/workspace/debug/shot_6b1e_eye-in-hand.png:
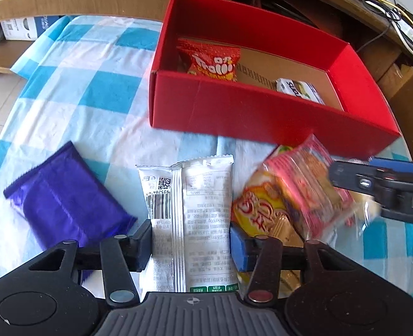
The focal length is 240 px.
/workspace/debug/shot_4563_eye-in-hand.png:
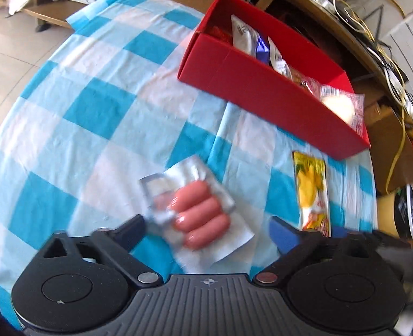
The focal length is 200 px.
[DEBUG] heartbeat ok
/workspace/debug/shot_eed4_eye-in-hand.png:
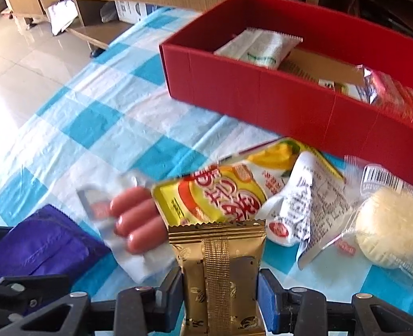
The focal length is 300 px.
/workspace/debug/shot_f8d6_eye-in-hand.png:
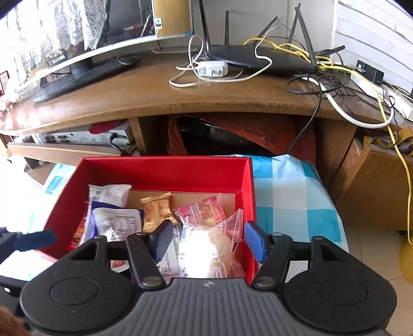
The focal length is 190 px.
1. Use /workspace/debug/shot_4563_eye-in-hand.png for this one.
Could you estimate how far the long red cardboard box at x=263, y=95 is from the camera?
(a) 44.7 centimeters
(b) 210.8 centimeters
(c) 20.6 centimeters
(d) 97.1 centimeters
c
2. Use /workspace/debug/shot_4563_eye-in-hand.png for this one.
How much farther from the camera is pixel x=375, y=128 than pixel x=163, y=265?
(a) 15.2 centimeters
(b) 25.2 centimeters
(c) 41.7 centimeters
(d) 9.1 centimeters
b
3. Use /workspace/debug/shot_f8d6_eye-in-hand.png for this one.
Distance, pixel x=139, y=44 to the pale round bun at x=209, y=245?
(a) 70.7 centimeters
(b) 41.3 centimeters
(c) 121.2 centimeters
a
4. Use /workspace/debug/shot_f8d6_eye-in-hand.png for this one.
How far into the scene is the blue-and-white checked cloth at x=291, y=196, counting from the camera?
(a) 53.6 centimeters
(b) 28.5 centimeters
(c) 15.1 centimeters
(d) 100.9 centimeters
b
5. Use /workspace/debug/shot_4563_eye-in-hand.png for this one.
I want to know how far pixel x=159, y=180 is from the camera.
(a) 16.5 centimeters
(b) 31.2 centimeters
a
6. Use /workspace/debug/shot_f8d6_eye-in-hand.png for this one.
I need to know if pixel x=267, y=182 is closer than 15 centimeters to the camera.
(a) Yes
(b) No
b
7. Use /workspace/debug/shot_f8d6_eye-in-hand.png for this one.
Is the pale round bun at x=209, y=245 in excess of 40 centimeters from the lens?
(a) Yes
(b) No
b
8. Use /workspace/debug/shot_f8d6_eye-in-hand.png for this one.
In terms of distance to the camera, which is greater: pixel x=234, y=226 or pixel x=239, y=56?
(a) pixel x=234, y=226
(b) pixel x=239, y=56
b
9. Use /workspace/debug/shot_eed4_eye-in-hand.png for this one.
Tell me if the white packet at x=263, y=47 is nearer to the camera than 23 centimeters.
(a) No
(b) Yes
a
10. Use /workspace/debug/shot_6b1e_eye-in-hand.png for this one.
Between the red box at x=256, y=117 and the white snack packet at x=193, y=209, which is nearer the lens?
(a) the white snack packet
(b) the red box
a
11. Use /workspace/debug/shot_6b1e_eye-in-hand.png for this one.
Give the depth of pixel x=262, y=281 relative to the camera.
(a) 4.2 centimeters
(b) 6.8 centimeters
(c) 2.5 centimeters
b
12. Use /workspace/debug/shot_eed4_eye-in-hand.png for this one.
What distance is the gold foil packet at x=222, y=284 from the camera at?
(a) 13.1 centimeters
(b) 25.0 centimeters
a
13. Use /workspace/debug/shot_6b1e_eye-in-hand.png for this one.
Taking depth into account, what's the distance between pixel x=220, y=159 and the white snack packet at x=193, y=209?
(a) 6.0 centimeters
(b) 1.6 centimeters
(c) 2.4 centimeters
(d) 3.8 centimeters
d
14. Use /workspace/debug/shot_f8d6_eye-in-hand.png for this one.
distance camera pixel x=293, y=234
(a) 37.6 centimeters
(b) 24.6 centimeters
b
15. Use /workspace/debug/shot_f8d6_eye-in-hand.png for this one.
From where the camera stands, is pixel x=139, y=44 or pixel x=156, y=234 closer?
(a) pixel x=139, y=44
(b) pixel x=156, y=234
b
